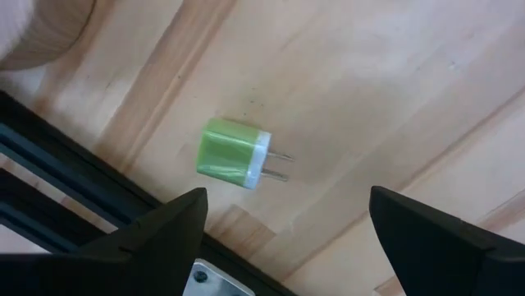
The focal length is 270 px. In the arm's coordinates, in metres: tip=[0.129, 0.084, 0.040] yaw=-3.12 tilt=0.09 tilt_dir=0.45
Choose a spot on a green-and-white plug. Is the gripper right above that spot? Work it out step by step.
Green-and-white plug: at (234, 154)
Going straight down, the gripper lands at: (289, 148)
Gap right in the image ≈ -0.028 m
Gap up in the image ≈ 0.008 m (as if seen from straight overhead; perspective puts the point's pixel below the landing spot)
Image right, in the arm's axes = (cos(yaw), sin(yaw)) = (cos(-3.12), sin(-3.12)) = (-1.000, -0.022)
Image up, in the arm's axes = (-sin(yaw), cos(yaw)) = (0.022, -1.000)
Move = gap right · image right + gap up · image up = -0.028 · (-1.000, -0.022) + 0.008 · (0.022, -1.000) = (0.028, -0.007) m
New position = tip + move = (0.129, 0.084) + (0.028, -0.007) = (0.157, 0.077) m
Length of the move = √(0.028² + (-0.007)²) = 0.029 m
Lined up (within 0.02 m)? 0.029 ≥ 0.02, so no
